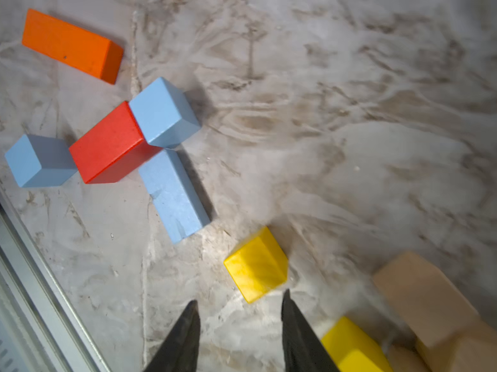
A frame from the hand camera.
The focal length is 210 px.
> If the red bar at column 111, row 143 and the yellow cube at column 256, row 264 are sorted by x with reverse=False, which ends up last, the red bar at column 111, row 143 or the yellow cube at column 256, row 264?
the yellow cube
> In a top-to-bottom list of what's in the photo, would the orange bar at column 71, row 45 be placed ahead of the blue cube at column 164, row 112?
yes
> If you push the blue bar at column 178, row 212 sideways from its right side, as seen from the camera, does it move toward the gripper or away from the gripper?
away from the gripper
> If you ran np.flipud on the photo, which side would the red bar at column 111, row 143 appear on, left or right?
left
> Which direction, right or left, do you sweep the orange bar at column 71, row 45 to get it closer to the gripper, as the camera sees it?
right
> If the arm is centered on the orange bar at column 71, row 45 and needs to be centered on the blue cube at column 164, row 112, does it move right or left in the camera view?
right
